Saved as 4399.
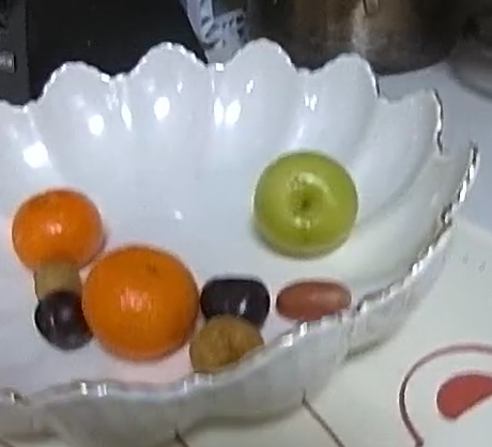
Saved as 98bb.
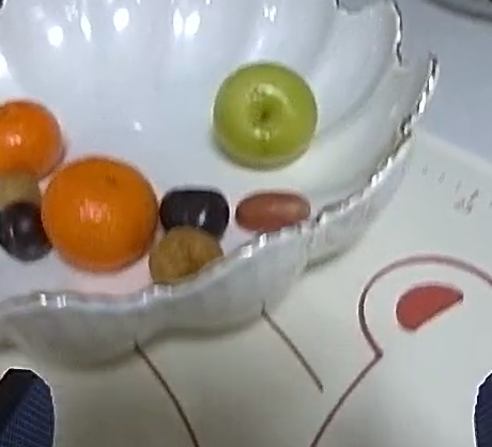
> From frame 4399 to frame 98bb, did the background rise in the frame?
yes
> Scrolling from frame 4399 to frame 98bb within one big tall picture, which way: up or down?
down
